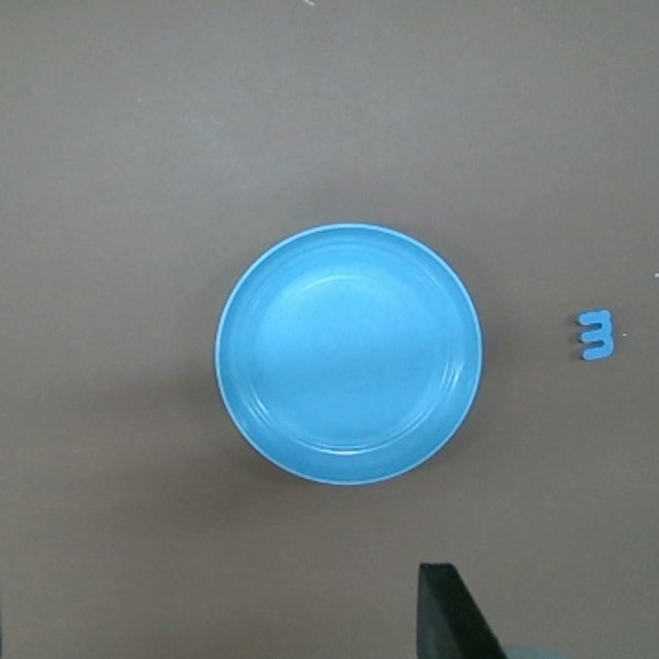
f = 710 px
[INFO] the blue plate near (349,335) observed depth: 544 millimetres
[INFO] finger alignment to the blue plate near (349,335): right by 82 millimetres, up by 10 millimetres
